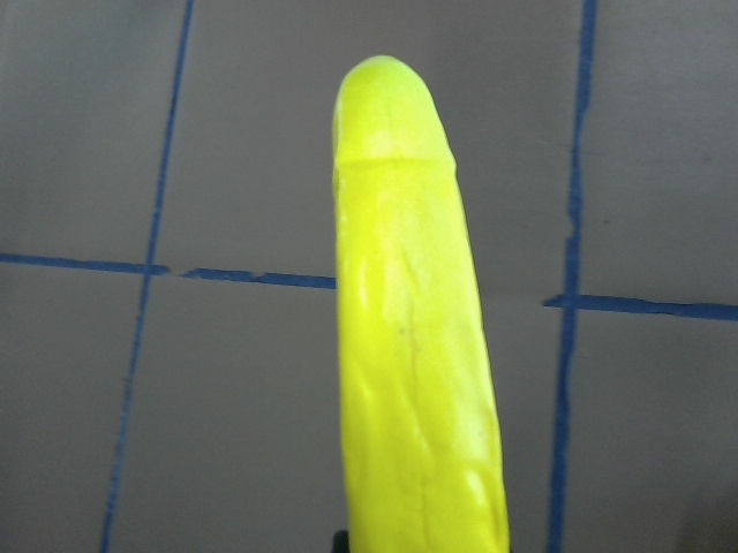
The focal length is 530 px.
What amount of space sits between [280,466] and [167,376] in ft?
0.478

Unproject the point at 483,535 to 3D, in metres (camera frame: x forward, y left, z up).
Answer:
(0.120, -0.025, -0.059)

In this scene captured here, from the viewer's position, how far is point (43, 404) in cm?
56.2

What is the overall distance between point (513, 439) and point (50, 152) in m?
0.596

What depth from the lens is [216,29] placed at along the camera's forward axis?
1.798 feet

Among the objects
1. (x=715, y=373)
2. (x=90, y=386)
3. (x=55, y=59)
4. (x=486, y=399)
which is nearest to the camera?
(x=486, y=399)

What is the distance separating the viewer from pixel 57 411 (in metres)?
0.552

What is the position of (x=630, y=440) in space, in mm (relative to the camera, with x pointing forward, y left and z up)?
(345, -168, -108)

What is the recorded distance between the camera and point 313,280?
45.7 centimetres

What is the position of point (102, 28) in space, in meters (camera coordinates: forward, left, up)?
(0.620, 0.313, 0.288)

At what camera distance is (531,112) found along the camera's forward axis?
405 mm

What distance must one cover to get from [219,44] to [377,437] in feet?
1.707

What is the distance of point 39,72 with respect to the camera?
65.4 centimetres

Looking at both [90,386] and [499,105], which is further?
[90,386]

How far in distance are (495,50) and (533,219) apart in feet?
0.471

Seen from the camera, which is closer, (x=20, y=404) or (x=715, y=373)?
(x=715, y=373)

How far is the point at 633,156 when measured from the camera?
37.1cm

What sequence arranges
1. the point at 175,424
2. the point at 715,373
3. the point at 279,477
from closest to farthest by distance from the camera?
the point at 715,373
the point at 279,477
the point at 175,424

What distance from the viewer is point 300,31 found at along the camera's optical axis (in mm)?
504

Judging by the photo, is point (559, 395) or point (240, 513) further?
point (240, 513)

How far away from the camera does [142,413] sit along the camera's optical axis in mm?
508

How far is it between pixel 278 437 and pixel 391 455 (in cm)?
34.4

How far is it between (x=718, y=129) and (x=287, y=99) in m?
0.348
